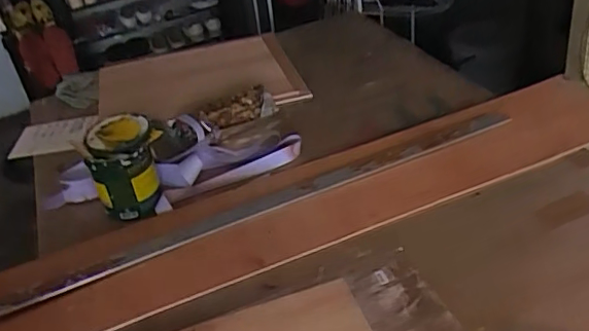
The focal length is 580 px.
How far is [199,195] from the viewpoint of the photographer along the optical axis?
3.314ft

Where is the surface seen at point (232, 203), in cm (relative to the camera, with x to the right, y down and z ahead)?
(-10.5, 6.4, 98.3)

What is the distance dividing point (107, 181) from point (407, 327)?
0.537 m

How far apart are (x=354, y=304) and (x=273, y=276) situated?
12.7 cm

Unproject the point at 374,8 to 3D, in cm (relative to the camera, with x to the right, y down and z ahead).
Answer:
(34.0, -67.0, 248.0)

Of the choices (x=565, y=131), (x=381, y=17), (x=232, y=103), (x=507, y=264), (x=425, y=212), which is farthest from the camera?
(x=381, y=17)

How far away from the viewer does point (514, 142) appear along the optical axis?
3.307 ft

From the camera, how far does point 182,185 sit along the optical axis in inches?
41.24

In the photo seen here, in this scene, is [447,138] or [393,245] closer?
[393,245]

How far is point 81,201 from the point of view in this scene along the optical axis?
40.99 inches

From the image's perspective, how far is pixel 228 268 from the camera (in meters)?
0.850

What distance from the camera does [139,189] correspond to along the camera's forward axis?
977mm

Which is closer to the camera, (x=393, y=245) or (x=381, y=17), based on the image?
(x=393, y=245)

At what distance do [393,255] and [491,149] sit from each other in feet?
0.958

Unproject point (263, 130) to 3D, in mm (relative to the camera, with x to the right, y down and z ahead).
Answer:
(-62, -70, 1153)

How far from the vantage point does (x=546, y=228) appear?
2.800 feet

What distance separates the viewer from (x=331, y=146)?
1171mm

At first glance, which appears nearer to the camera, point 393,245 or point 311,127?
point 393,245

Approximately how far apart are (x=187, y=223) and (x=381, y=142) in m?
0.376

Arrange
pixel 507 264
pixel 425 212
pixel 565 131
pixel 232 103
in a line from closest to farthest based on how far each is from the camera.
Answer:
pixel 507 264, pixel 425 212, pixel 565 131, pixel 232 103

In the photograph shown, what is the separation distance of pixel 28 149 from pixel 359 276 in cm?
78.3

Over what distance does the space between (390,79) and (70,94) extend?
72.4 cm

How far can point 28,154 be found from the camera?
3.960 ft
